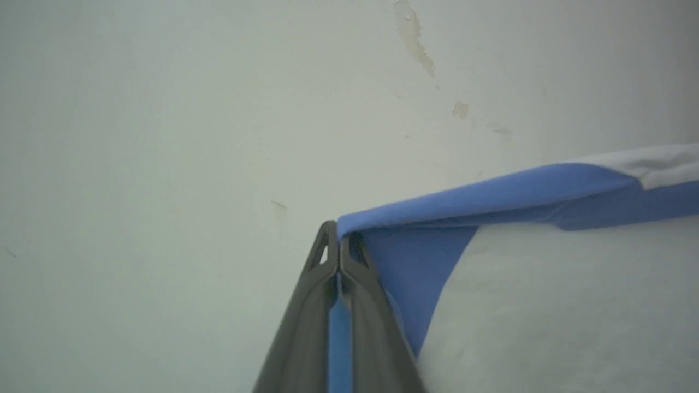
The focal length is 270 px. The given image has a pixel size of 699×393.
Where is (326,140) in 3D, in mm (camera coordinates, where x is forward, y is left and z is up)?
(251, 19, 45)

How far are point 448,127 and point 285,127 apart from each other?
15.8 centimetres

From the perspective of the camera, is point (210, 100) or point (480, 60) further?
point (480, 60)

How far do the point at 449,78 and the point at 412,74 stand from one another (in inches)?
1.56

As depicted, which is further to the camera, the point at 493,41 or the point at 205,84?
the point at 493,41

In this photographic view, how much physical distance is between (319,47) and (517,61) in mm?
214

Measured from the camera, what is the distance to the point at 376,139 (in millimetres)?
256

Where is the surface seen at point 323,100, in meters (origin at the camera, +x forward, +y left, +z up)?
(0.256, 0.023, 0.084)

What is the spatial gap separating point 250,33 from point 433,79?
185mm

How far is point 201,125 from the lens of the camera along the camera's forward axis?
0.785 ft

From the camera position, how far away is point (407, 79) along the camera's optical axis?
270 mm

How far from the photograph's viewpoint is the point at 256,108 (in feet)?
0.813

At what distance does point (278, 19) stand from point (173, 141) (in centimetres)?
15.4

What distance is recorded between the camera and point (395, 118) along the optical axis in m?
0.262

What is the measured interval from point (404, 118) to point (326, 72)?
88 millimetres

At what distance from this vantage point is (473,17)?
0.944 feet

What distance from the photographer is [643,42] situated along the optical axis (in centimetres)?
31.2

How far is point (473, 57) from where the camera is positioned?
282mm

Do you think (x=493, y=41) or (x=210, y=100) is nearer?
(x=210, y=100)

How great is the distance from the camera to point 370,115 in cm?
25.9

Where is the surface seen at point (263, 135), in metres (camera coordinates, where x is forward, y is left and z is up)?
(0.245, 0.077, 0.049)
